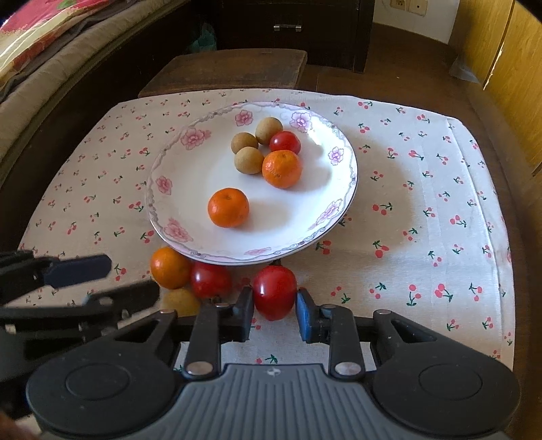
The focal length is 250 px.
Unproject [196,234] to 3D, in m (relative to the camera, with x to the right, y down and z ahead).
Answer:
(-0.062, -0.001, 0.198)

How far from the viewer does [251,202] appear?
217mm

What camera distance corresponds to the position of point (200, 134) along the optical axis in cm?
24.4

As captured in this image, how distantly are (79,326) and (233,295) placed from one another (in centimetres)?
12.1

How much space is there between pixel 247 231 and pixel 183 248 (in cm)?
5.5

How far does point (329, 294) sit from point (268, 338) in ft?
0.180

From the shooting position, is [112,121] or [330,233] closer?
[330,233]

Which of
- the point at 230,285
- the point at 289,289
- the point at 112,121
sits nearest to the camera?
the point at 289,289

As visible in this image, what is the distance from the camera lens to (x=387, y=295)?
0.175 metres

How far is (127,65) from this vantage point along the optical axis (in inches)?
15.29

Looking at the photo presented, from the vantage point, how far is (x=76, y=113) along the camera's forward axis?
30.4cm

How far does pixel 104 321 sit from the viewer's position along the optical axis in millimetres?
95

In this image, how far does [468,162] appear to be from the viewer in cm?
22.5

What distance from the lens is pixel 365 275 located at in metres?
0.185

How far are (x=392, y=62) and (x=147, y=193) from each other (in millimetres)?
1085

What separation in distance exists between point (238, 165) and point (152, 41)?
21.12 inches

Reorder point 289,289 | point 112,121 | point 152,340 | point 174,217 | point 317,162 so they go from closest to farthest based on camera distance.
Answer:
point 152,340 → point 289,289 → point 174,217 → point 317,162 → point 112,121

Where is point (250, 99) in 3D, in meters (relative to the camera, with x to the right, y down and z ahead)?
(-0.030, -0.176, 0.293)

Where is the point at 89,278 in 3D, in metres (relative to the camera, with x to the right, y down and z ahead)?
(-0.128, 0.030, 0.140)

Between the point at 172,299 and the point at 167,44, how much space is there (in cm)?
67.9

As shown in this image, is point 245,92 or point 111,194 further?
point 245,92

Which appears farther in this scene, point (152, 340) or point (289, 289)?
point (289, 289)
